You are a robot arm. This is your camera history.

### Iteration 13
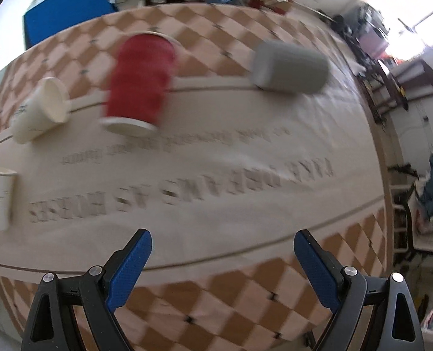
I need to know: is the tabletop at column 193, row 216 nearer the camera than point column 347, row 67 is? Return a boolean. true
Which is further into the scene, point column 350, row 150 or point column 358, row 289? point column 350, row 150
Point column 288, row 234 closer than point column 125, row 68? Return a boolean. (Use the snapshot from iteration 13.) false

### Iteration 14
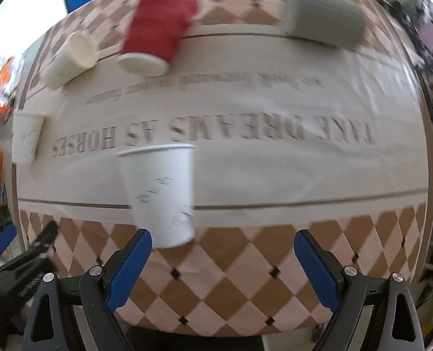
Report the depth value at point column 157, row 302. roughly 0.211 metres
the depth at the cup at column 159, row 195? roughly 0.149 metres
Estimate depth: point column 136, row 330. roughly 0.210 metres
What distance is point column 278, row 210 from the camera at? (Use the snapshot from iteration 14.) roughly 0.202 metres
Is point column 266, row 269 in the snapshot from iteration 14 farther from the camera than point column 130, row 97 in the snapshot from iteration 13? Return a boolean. true
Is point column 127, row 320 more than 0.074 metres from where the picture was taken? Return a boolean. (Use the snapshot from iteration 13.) true
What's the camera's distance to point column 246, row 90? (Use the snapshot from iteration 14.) roughly 0.205 metres
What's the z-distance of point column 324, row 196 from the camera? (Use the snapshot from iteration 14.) roughly 0.198 metres
